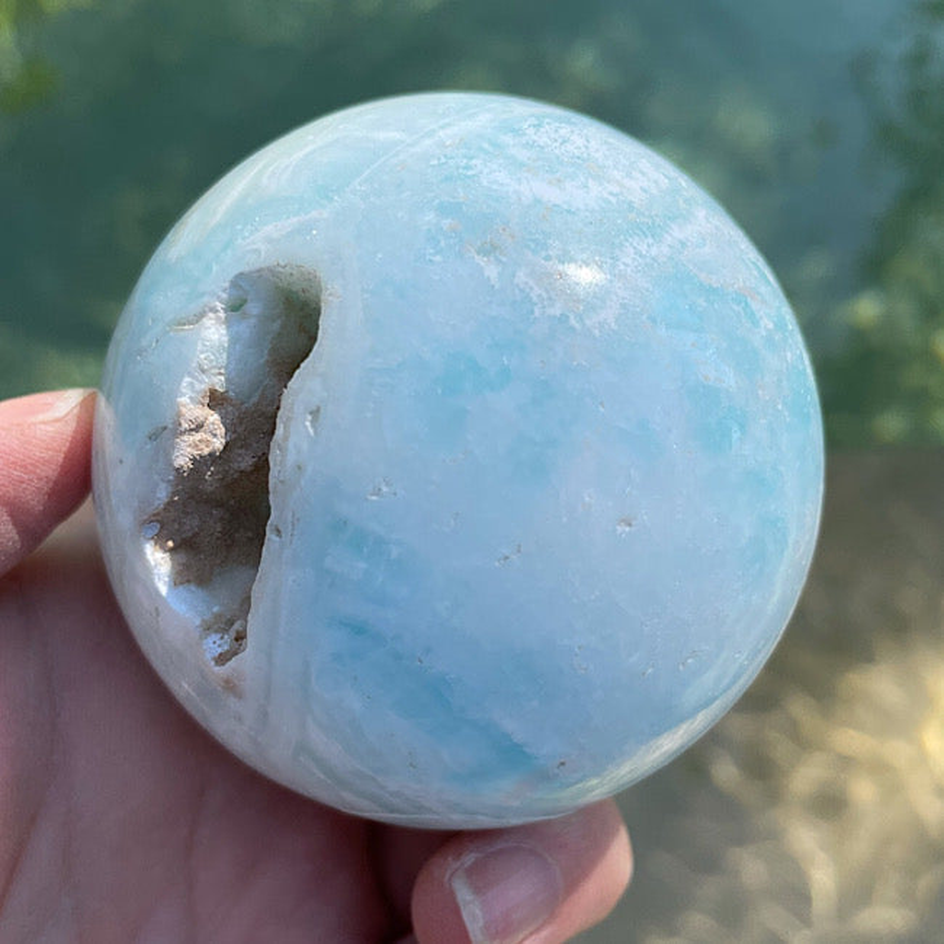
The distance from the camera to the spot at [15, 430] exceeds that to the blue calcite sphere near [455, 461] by 4.5cm.
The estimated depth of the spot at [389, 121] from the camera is 15.7cm.
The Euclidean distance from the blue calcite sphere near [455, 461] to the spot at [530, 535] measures 0.9cm.
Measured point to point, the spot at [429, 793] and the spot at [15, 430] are 6.7cm apart.
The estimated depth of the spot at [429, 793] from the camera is 15.5cm.
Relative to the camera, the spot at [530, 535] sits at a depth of 14.0cm.
